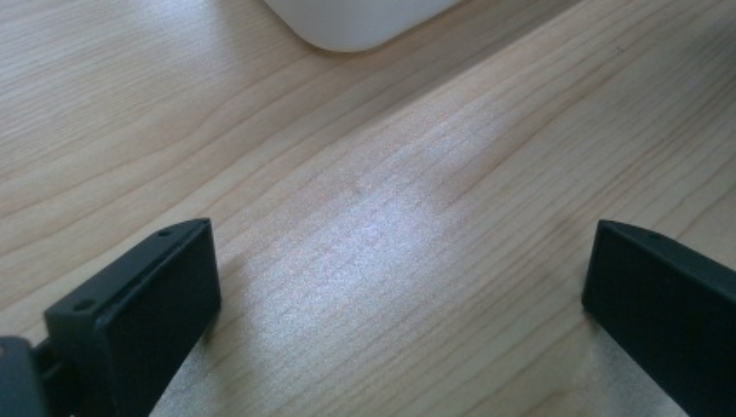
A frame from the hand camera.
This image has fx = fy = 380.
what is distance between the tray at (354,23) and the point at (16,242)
4.7 inches.

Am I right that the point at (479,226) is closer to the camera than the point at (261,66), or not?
Yes.

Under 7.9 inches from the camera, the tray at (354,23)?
Yes.

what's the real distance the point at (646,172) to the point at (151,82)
6.4 inches.

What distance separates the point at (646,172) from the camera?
4.4 inches.

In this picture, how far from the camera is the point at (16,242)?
4.1 inches.

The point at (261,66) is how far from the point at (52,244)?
3.3 inches.

